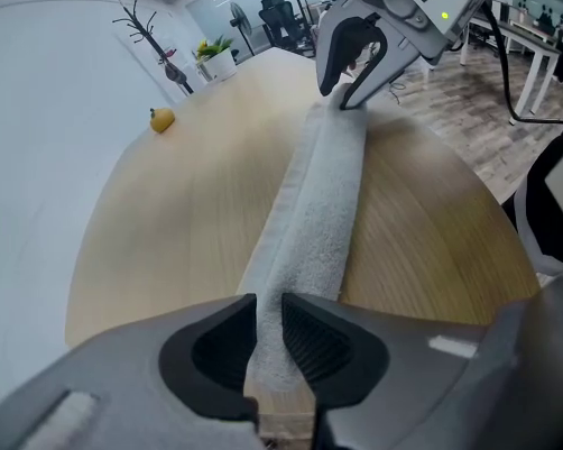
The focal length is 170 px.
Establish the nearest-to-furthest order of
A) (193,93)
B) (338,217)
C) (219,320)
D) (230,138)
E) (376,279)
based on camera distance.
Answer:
(219,320)
(376,279)
(338,217)
(230,138)
(193,93)

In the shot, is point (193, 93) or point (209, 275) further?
point (193, 93)

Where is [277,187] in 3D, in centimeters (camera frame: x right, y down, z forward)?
(-0.4, -4.0, 18.1)

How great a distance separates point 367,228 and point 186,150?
0.370m

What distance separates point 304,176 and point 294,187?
1.6cm

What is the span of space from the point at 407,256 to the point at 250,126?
284 mm

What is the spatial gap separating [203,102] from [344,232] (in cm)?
60.5

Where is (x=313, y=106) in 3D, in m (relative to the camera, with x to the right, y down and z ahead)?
(0.052, -0.179, 0.222)

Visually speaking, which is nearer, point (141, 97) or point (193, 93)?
point (193, 93)

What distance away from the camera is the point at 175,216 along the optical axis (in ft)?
0.748

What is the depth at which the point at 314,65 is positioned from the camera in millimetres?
300

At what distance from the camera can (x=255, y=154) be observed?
0.221 meters

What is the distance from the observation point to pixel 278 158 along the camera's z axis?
0.656 ft

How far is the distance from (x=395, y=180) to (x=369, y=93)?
9.2 cm

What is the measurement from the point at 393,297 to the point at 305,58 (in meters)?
0.550

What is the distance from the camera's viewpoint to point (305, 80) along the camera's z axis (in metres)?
0.276

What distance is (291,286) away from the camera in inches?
4.89

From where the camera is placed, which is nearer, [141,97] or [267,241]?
[267,241]

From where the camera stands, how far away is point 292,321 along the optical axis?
95mm

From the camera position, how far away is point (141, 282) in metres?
0.196

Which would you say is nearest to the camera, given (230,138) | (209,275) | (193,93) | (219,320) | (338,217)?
(219,320)

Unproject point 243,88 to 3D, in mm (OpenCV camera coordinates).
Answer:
(-95, -371, 370)

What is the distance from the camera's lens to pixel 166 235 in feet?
0.715
